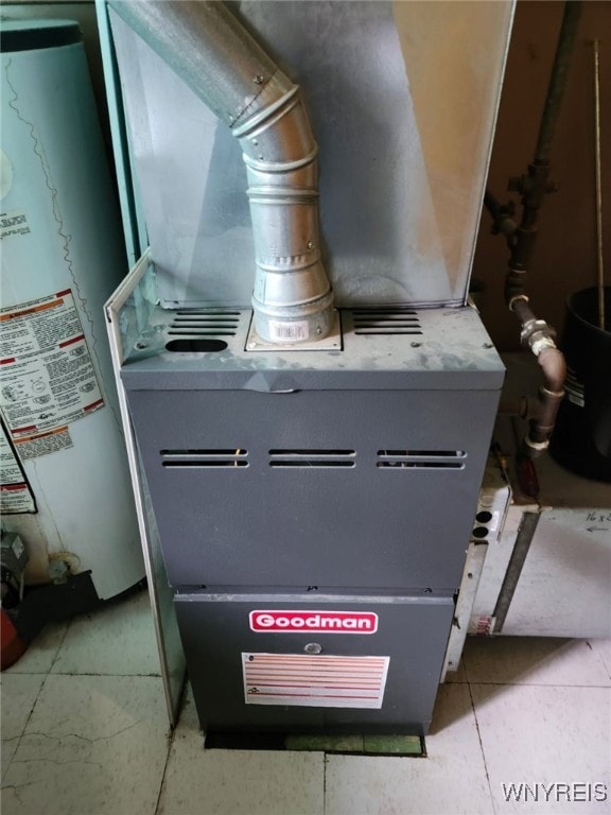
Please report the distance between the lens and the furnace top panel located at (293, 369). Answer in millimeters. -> about 987 millimeters
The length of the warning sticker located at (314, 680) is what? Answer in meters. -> about 0.23 meters
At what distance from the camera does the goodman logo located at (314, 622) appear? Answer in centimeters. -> about 122 centimeters
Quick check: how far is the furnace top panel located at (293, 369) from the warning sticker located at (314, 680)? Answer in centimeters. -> about 60 centimeters
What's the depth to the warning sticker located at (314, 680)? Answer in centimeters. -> about 131 centimeters
